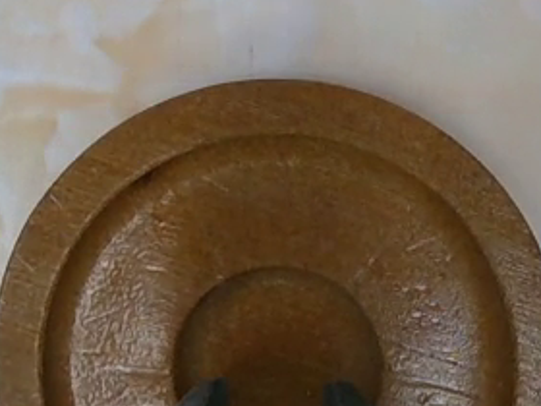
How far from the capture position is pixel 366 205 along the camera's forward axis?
14.5 centimetres

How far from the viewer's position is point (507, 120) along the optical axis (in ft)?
0.491

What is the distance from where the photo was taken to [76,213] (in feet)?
0.479

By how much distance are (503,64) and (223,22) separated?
0.055 meters

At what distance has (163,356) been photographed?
0.147 meters

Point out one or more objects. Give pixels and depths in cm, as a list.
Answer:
- turned wooden coaster (277, 207): 14.5 cm

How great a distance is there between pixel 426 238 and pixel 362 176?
0.017 meters

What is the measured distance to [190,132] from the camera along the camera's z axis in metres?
0.145

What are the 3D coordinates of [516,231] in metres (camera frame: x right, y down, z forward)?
(0.046, 0.005, 0.141)

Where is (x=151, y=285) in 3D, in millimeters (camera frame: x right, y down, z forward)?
(-23, 16, 146)

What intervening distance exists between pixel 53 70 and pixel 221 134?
0.036 m

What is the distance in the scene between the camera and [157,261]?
0.480 feet

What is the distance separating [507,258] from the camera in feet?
0.463

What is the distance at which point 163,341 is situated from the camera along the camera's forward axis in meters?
0.146
